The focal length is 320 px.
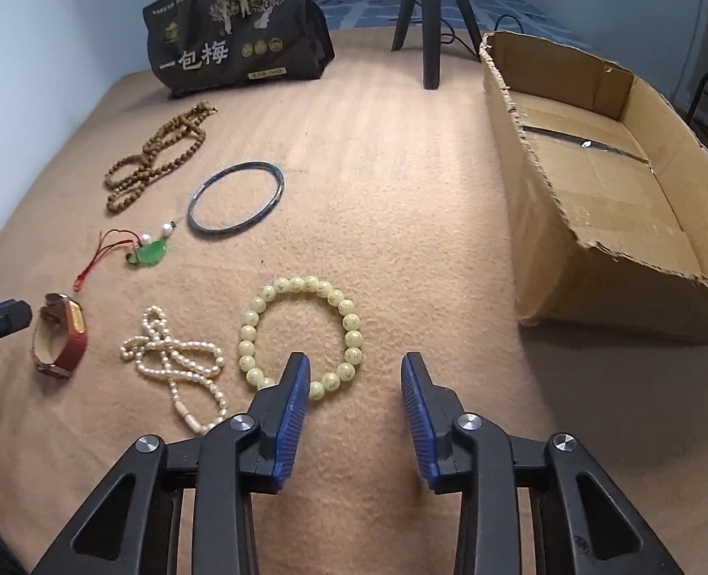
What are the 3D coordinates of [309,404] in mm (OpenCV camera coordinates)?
(-19, 49, 129)

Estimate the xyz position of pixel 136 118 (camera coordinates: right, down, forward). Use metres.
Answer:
(-0.297, -0.228, 0.322)

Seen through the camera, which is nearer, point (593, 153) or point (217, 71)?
point (593, 153)

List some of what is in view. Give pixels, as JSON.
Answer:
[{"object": "cardboard box", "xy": [631, 192]}, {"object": "pale green bracelet", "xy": [300, 336]}]

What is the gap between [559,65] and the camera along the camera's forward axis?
0.664 ft

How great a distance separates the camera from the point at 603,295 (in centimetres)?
9.0

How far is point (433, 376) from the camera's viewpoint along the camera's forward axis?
0.129 m

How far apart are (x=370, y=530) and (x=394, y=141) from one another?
230 mm

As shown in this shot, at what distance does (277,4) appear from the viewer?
228mm

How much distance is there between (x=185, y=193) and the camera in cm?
21.2

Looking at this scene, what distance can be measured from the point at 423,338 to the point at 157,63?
1.481 feet

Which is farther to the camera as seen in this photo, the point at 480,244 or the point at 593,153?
the point at 593,153

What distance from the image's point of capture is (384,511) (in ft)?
0.339

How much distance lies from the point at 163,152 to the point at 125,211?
0.078 m

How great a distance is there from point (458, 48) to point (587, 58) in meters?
0.190

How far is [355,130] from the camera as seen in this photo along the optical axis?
0.739ft

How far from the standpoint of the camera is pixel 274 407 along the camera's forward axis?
8.6cm

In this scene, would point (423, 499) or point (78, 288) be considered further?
point (78, 288)
